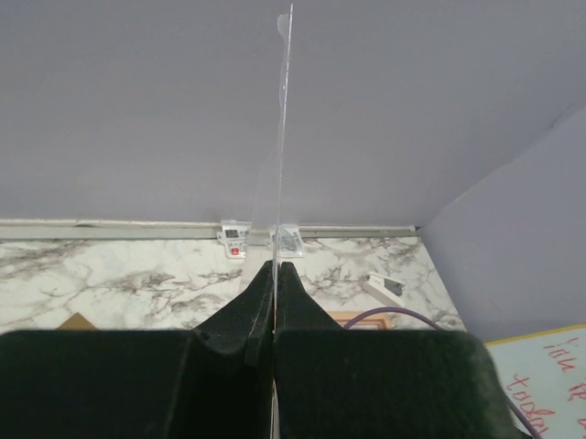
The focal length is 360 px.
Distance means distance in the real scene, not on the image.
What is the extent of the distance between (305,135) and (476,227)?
573 mm

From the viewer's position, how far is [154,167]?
524 mm

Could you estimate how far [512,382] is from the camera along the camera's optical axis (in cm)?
68.1

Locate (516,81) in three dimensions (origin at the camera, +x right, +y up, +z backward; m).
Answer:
(0.364, 0.234, -0.585)

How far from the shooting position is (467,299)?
906 millimetres

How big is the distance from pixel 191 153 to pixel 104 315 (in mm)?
268

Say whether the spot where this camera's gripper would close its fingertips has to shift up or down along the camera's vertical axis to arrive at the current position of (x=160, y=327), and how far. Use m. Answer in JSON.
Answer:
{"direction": "down", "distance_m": 0.140}

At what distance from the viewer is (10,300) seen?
475mm

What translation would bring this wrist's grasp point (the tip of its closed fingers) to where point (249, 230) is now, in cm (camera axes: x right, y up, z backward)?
(-8.7, 0.6, -57.5)

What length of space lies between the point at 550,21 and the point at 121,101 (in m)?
0.58

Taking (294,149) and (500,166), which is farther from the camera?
(500,166)

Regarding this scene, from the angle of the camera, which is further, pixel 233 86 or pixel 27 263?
pixel 27 263

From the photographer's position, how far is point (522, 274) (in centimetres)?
80.0

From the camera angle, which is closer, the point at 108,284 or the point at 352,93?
the point at 352,93

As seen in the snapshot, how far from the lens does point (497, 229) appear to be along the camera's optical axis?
850 millimetres

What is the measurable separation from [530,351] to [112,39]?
842 mm

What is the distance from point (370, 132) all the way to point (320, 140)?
89 millimetres

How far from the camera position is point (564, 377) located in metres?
0.65

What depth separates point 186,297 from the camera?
1.938 ft

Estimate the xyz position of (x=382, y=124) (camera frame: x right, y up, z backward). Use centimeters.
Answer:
(14.1, 16.2, -58.4)

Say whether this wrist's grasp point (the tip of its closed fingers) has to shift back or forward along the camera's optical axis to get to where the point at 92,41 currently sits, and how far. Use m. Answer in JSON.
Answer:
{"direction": "forward", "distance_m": 0.198}

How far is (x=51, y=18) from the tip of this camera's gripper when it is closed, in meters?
0.34

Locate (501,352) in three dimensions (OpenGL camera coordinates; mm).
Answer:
(412, -259, -713)

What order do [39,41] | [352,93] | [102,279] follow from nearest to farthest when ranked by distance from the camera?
[39,41], [352,93], [102,279]

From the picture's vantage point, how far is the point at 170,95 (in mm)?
426

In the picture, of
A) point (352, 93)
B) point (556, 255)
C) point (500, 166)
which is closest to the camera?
point (352, 93)

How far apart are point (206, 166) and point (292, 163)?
0.469 feet
